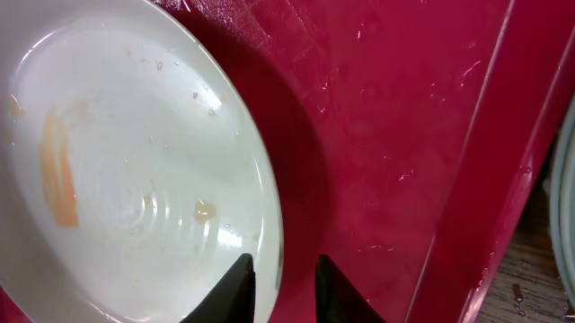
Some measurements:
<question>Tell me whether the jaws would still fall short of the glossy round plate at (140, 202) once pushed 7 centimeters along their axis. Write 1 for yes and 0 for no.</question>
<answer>0</answer>
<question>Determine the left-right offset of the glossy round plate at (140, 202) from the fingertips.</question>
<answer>left 2.7 inches</answer>
